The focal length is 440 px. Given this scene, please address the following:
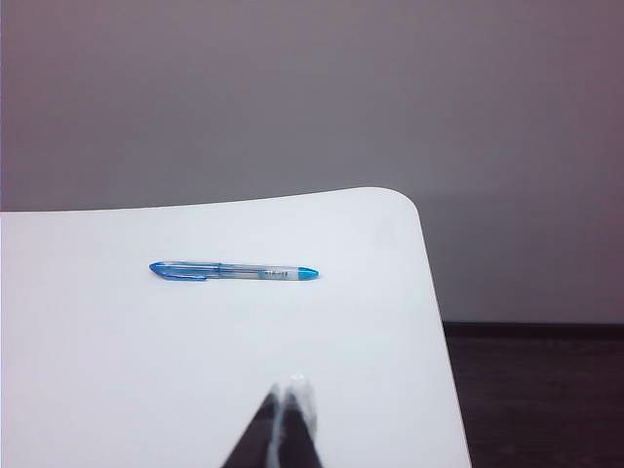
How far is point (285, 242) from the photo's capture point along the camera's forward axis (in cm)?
42.4

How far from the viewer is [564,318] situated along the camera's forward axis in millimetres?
1054

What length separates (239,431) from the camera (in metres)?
0.284

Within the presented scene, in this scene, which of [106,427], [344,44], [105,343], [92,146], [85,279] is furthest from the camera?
[92,146]

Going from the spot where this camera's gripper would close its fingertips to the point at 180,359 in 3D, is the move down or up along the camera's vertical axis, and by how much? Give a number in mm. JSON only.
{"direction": "down", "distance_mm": 57}

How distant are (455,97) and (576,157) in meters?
0.257

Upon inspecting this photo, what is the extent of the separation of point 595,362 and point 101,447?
4.177 ft

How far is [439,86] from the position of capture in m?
0.717

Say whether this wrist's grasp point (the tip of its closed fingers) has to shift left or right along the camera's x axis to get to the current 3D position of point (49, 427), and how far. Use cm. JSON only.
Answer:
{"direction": "left", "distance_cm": 16.9}

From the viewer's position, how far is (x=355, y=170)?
0.827 meters

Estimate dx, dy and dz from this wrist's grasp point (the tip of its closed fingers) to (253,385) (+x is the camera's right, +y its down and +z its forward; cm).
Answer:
(-3.6, 6.9, 21.3)

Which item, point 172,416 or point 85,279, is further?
point 85,279

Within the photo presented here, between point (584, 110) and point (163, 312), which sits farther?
point (584, 110)

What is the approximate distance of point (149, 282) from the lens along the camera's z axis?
39.6 centimetres

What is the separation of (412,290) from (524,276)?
28.23 inches

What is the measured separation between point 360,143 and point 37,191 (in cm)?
67.1

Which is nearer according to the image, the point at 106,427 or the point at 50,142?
the point at 106,427

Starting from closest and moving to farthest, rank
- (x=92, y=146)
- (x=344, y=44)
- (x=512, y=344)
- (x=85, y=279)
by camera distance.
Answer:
(x=85, y=279), (x=344, y=44), (x=92, y=146), (x=512, y=344)

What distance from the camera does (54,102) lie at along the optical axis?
0.781 metres

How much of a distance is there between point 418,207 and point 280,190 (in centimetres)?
27.4

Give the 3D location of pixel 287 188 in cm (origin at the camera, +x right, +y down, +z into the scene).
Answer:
(-5.9, -8.6, 86.4)

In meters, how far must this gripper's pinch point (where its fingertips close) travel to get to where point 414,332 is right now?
0.255

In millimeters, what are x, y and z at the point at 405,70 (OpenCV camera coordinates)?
(138, -256, 704)

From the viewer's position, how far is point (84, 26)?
2.270ft

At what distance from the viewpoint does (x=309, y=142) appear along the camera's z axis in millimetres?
797

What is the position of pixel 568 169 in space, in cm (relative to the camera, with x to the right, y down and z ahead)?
(45.5, -11.5, 80.7)

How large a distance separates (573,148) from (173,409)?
30.47 inches
